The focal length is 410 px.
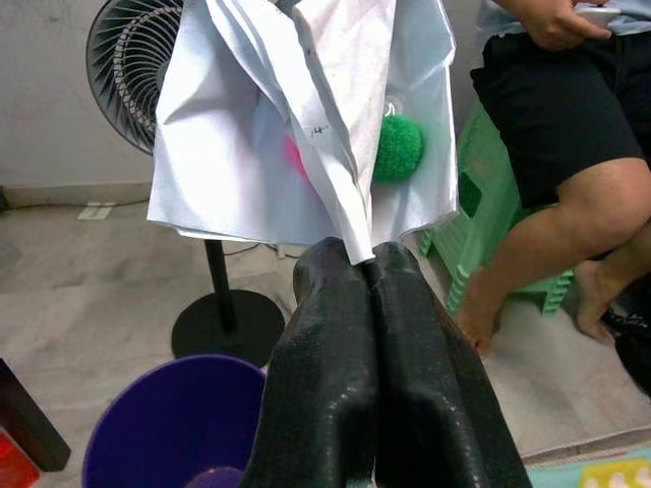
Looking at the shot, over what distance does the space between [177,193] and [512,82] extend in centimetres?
87.3

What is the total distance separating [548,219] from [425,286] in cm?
78.8

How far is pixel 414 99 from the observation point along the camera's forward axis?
0.403 feet

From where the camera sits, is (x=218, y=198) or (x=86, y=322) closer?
(x=218, y=198)

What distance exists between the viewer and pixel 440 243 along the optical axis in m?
1.19

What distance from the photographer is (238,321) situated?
1058 mm

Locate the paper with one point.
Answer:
(304, 121)

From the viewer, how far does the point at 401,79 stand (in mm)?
124

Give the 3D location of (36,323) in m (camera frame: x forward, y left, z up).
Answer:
(1.059, 0.742, -0.209)

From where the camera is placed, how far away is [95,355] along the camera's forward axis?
99.4 cm

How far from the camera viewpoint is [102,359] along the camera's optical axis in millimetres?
985

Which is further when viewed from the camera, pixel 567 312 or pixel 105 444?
pixel 567 312

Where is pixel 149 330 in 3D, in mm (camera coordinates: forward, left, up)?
(1056, 451, -227)

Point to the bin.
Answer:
(177,432)

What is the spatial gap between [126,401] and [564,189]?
2.637 feet

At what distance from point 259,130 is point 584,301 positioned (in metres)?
1.16

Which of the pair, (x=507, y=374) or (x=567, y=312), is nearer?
(x=507, y=374)

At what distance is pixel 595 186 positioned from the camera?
68.4cm

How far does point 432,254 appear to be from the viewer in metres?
1.32
